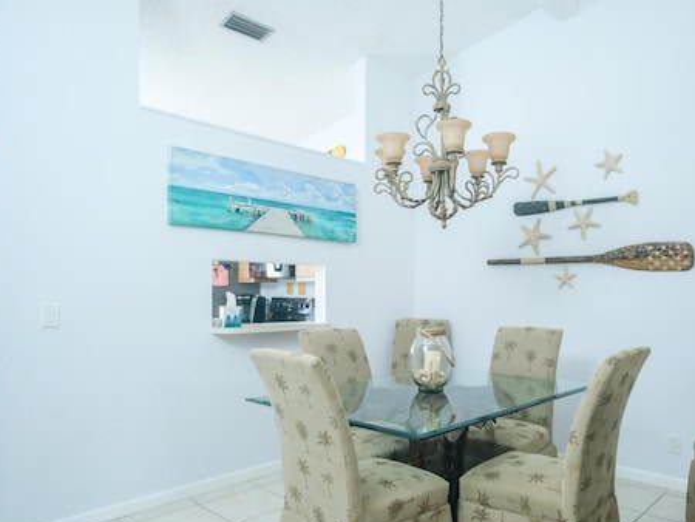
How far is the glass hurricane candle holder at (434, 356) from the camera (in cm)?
249.0
